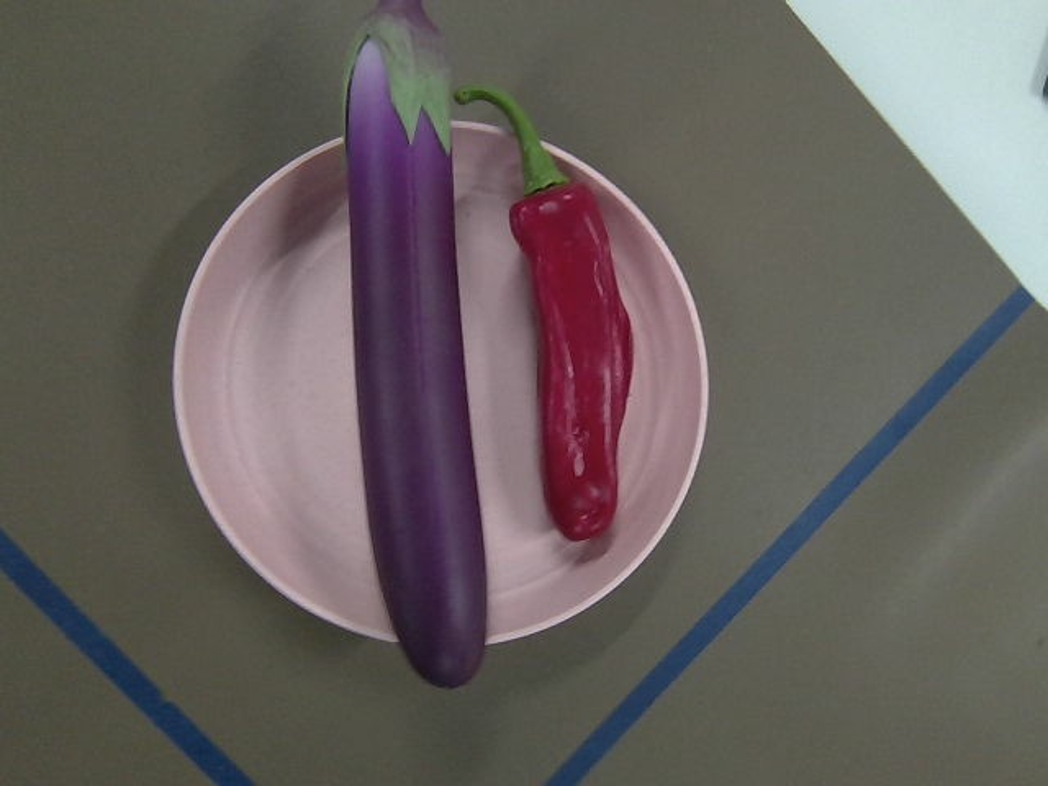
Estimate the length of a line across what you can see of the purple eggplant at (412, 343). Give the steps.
Real span ≈ 3.7 cm
Opposite edges: (355, 348), (463, 340)
Apparent span = √((463 - 355)² + (348 - 340)²) = 108 px
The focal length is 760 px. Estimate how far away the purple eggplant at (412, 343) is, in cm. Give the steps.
Depth = focal length · real span / apparent span = 760 · 3.7 / 108 = 26.0 cm
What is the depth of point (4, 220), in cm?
29.1
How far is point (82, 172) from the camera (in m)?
0.296
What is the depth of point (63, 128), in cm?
29.6
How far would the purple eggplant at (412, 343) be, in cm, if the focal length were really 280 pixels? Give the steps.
Depth = focal length · real span / apparent span = 280 · 3.7 / 108 = 9.6 cm
